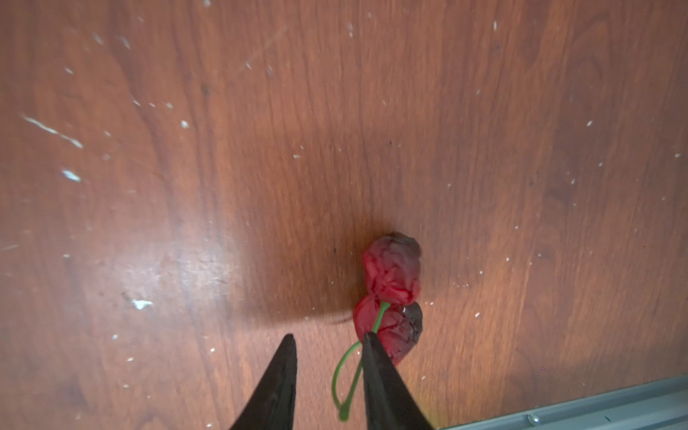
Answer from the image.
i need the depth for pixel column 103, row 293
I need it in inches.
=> Approximately 4.2 inches.
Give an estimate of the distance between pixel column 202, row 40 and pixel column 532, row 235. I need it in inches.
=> Approximately 7.3 inches.
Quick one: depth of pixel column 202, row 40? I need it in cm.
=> Approximately 9.2 centimetres.
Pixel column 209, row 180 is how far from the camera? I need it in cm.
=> Approximately 10.3 centimetres.
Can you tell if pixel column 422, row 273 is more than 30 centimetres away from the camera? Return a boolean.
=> False
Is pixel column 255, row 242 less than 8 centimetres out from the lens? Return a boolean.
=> False
